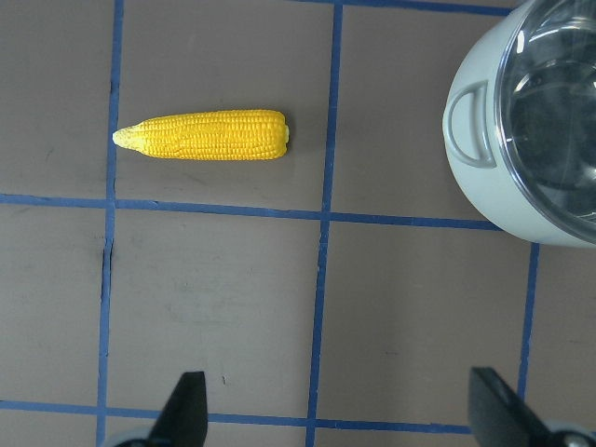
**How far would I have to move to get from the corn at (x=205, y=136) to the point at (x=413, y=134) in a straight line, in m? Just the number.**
0.227

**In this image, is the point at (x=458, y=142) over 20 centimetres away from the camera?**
Yes.

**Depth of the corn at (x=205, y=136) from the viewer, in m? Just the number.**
0.433

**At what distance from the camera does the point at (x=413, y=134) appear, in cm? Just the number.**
48.0

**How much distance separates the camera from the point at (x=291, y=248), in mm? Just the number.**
484

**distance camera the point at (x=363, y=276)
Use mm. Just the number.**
486

